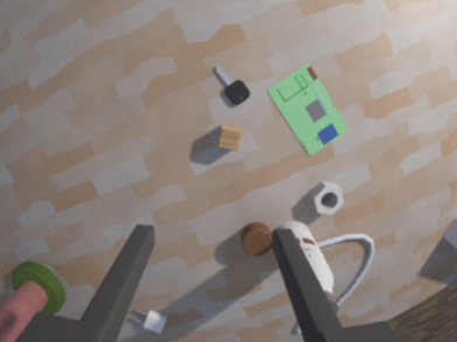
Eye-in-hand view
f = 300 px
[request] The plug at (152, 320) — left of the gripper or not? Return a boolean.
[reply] True
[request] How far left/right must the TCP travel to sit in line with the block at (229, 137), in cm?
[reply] 1.4 centimeters right.
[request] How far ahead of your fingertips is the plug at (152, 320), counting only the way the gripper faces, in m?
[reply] 0.195 meters.
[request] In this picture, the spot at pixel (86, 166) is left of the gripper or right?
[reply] Left.
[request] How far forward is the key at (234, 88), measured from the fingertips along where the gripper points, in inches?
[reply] 7.5 inches.
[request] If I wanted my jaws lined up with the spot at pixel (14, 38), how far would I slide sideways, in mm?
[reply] 248 millimeters left.
